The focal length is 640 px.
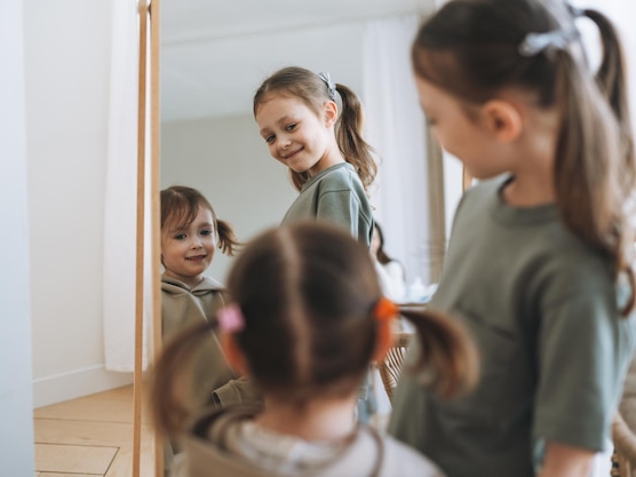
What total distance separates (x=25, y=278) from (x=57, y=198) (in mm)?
1112

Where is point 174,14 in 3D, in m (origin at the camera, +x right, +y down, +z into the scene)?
(-0.34, -0.54, 1.54)

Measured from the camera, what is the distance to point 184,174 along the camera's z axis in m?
1.49

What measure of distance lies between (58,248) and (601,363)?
2.23m

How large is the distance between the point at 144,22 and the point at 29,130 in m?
1.32

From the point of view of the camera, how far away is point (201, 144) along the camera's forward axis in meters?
1.50

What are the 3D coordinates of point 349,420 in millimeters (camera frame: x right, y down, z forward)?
(34, 198, 693)

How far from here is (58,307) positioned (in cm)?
249

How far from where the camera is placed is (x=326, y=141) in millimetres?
1298

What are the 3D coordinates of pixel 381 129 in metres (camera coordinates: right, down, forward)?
(0.16, -0.28, 1.63)

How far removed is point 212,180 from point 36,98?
4.15 feet

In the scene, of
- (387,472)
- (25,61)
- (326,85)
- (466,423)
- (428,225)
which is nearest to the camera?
(387,472)

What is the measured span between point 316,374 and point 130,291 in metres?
1.96

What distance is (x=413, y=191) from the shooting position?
1.71m

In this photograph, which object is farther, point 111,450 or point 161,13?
point 111,450

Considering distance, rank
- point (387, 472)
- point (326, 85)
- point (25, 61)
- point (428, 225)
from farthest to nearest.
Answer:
point (25, 61)
point (428, 225)
point (326, 85)
point (387, 472)

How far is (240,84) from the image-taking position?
4.95ft

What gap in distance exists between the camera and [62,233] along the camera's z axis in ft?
8.13

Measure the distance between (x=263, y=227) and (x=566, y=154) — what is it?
891 millimetres

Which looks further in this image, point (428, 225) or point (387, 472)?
point (428, 225)

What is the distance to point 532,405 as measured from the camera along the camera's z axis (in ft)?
2.47

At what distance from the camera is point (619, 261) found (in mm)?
656
